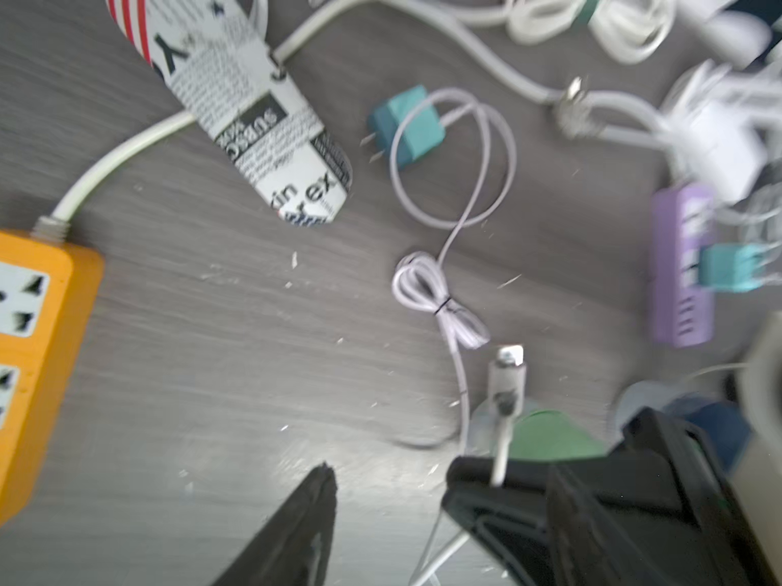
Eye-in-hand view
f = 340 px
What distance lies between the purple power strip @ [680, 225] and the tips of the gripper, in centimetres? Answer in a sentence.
The gap between the jaw tips and the purple power strip @ [680, 225] is about 37.9 centimetres.
